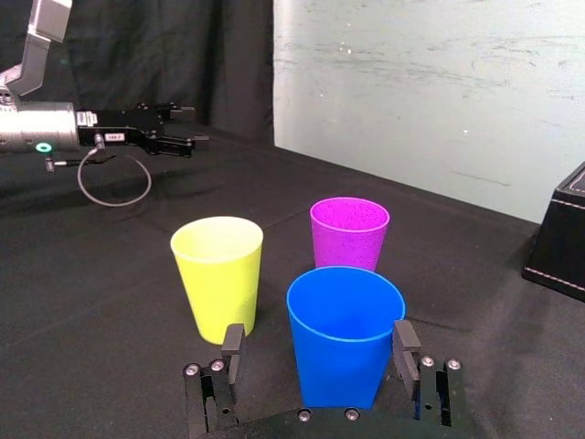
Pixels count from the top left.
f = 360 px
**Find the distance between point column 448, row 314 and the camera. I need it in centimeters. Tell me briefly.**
The range from the camera to point column 448, row 314 is 30.6 cm.

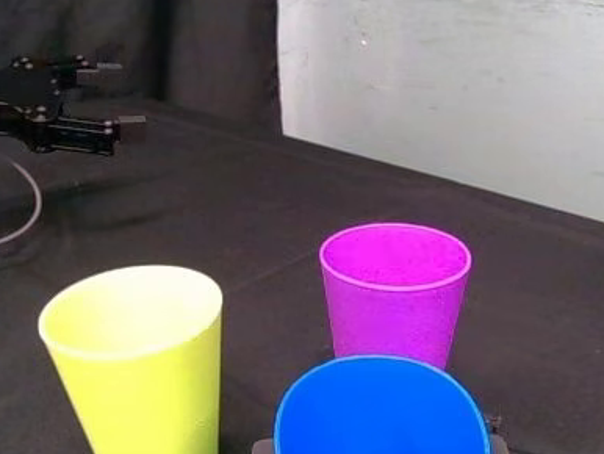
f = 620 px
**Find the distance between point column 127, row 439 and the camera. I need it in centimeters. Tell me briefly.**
The range from the camera to point column 127, row 439 is 21.2 cm.

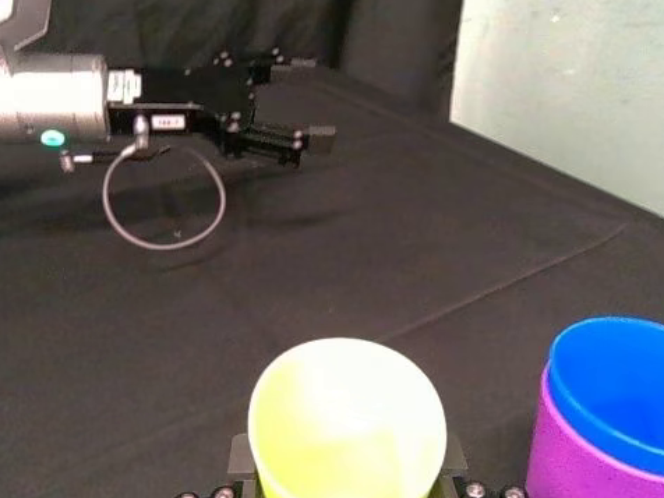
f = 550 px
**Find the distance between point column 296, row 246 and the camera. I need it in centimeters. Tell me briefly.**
The range from the camera to point column 296, row 246 is 41.9 cm.

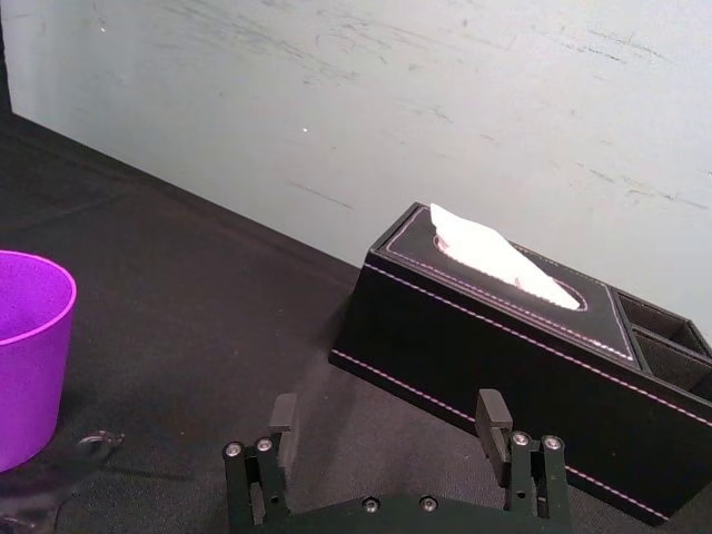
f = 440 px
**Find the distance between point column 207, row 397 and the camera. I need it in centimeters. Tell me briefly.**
The range from the camera to point column 207, row 397 is 25.6 cm.

